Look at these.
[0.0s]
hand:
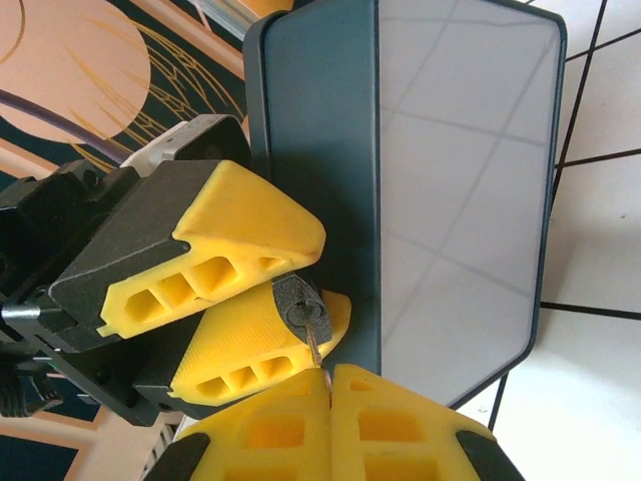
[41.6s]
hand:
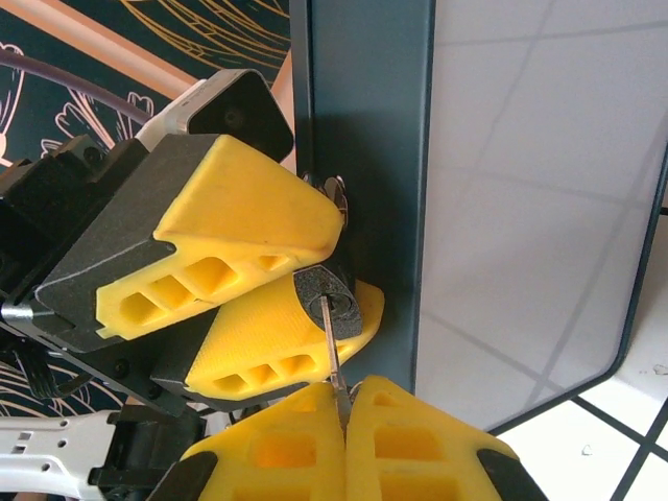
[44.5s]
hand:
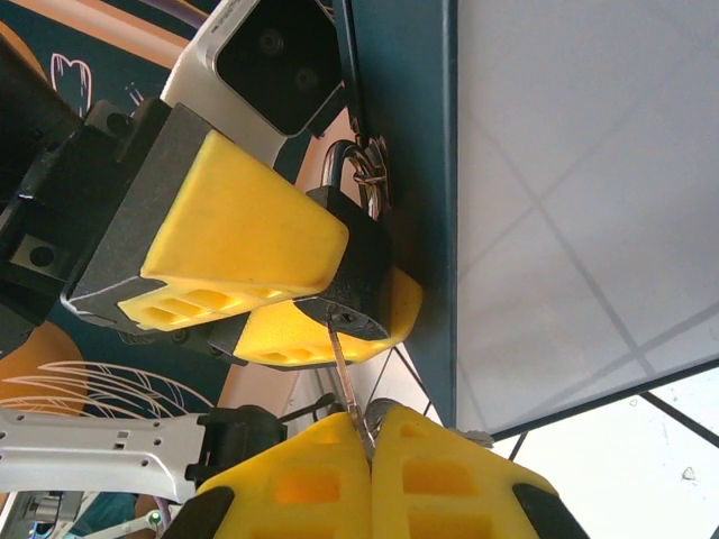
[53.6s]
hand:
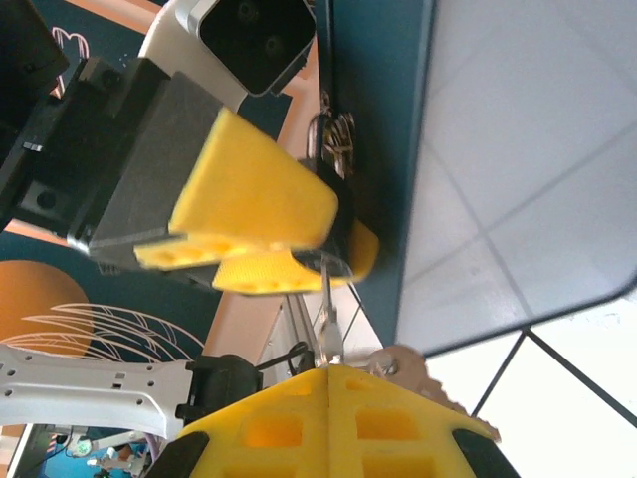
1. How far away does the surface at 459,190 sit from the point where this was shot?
11 cm
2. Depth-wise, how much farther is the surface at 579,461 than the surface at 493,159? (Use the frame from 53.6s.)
8 cm
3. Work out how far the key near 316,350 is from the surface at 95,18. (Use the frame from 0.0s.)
75 cm
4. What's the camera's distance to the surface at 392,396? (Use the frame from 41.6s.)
8 cm
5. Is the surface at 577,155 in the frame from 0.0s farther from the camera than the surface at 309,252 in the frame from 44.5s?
yes
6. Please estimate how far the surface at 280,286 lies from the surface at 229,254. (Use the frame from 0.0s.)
2 cm
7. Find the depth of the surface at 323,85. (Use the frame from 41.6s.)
14 cm
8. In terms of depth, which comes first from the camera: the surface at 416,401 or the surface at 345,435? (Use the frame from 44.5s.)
the surface at 345,435
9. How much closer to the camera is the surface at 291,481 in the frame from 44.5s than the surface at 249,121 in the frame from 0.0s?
9 cm
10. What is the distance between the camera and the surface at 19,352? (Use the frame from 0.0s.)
13 cm
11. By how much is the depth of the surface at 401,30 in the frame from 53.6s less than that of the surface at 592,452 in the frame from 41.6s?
10 cm
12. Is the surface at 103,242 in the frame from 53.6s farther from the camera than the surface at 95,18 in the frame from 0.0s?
no
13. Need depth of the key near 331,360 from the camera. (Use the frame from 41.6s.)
10 cm
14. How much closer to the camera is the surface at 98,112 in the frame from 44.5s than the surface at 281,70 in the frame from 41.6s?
50 cm
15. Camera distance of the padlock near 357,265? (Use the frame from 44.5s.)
10 cm
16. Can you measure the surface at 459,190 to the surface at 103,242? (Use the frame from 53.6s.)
10 cm
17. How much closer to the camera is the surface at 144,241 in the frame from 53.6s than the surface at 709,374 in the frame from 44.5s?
7 cm
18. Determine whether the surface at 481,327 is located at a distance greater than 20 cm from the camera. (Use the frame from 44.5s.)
no
